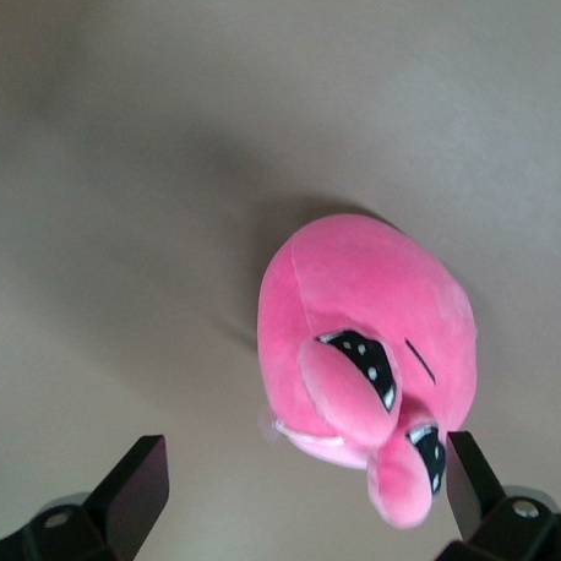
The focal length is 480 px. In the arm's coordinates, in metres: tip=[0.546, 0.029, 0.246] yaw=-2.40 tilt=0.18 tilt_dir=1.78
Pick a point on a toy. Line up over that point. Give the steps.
Toy: at (366, 354)
Going straight down, the gripper lands at: (330, 341)
Offset right in the picture ≈ 0.019 m
Offset up in the picture ≈ -0.008 m
Picture right, in the arm's axes = (cos(yaw), sin(yaw)) = (cos(-2.40), sin(-2.40)) = (-0.737, -0.675)
Picture up, in the arm's axes = (-sin(yaw), cos(yaw)) = (0.675, -0.737)
Move = offset right * picture right + offset up * picture up = 0.019 * (-0.737, -0.675) + (-0.008) * (0.675, -0.737) = (-0.019, -0.007) m
Target = tip + move = (0.546, 0.029) + (-0.019, -0.007) = (0.527, 0.022) m
Distance to move = sqrt((-0.019)^2 + (-0.007)^2) = 0.02025 m
Lined up before the move (within 0.02 m)? 0.02025 >= 0.02, so no
